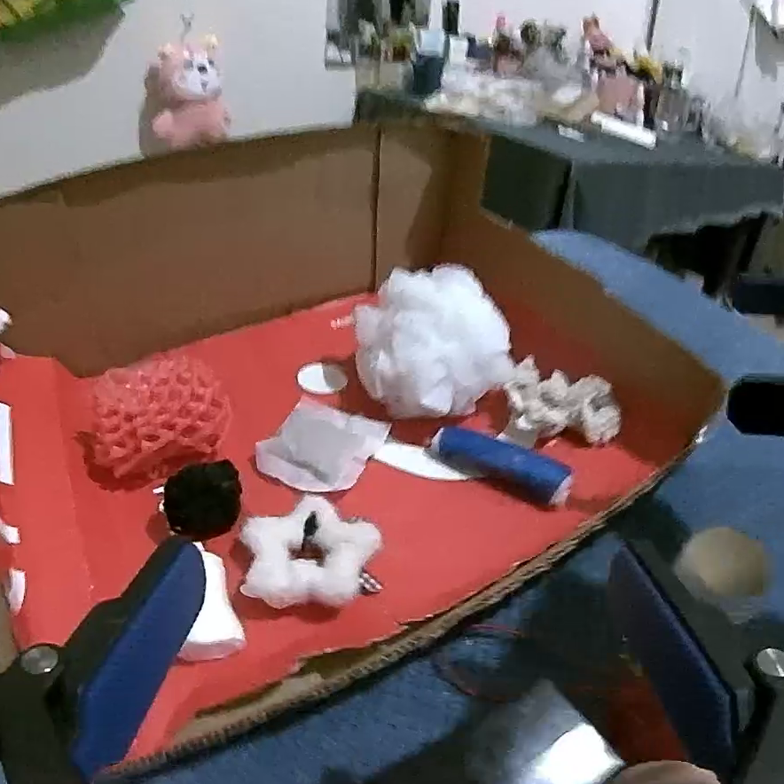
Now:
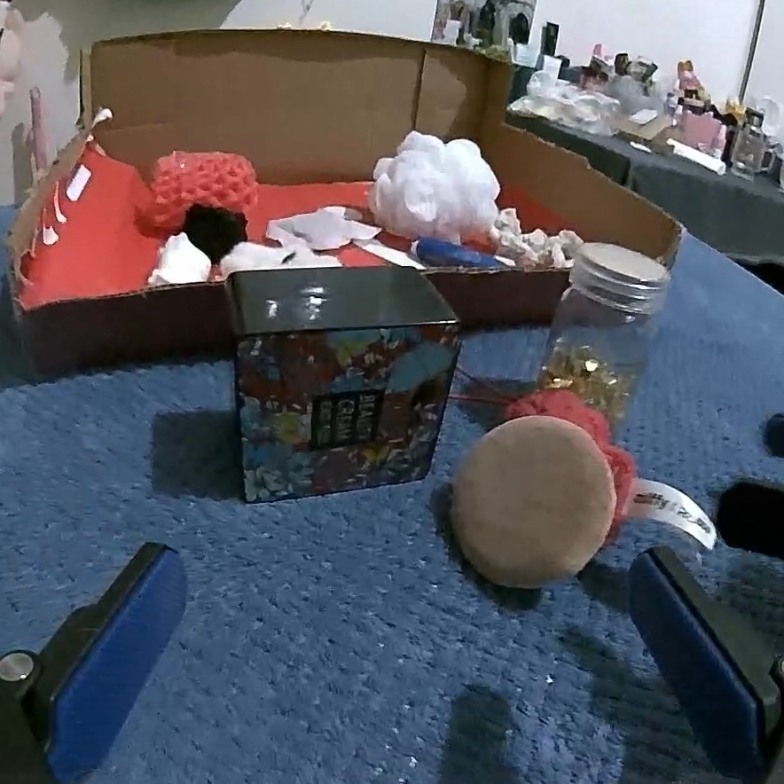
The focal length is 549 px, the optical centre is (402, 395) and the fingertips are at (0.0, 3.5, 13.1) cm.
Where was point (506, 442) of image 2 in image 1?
out of view
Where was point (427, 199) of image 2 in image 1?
[440, 384]
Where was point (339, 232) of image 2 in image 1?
[348, 452]
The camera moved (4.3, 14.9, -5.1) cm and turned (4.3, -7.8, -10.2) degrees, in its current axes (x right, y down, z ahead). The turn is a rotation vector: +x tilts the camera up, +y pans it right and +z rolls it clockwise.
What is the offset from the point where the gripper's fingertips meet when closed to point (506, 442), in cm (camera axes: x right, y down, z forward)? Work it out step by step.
Same point in image 1: out of view, so can't triangulate
Depth by eye ≈ 16.9 cm
Right of the camera = (x − centre x) × depth / focal length = (506 − 402) × 16.9 / 549 = 3.2 cm
Down from the camera = (y − centre y) × depth / focal length = (442 − 395) × 16.9 / 549 = 1.4 cm
From the fingertips = (right, down, depth) − fingertips = (3.2, 1.4, 16.9) − (0.0, 3.5, 13.1) = (3.2, -2.1, 3.8) cm
Between the fingers? no
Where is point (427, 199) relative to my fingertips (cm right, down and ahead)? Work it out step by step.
Same point in image 1: (440, 384)
Lens distortion: small
With the camera's turn undone = (440, 384) rotated by (-4.3, 7.8, 10.2) degrees = (514, 439)
Disparity in y = 439 − 199 = 240 px
Pixels from centre = 439 − 395 = 44 px
Depth = (focal length × move down − pixels from centre × move ahead) / disparity = (549 × 14.9 − 44 × (-5.1)) / 240 = (8180.1 − (-224.4)) / 240 = 8404.5 / 240 = 35.0 cm
Right of the camera ≈ 1.7 cm
Down from the camera ≈ -13.1 cm
From the fingertips = (right, down, depth) − fingertips = (1.7, -13.1, 35.0) − (0.0, 3.5, 13.1) = (1.7, -16.6, 21.9) cm
Between the fingers? no
